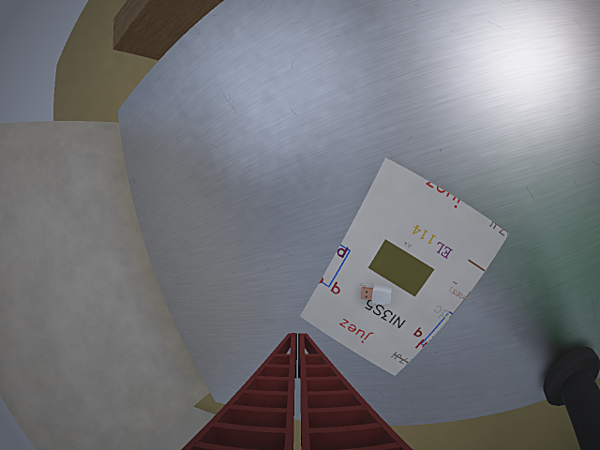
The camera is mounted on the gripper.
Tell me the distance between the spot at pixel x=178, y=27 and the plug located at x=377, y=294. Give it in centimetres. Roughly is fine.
Straight line: 150 cm.
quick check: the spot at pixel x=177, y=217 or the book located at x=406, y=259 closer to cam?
The book located at x=406, y=259 is closer to the camera.
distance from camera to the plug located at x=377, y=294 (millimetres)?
Roughly 238 mm from the viewpoint.
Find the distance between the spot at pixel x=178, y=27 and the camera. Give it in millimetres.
The spot at pixel x=178, y=27 sits about 972 mm away.
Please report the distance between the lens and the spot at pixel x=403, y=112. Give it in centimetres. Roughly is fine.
Close to 22 cm.
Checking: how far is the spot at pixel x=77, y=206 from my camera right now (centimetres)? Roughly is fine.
It's about 39 cm away.
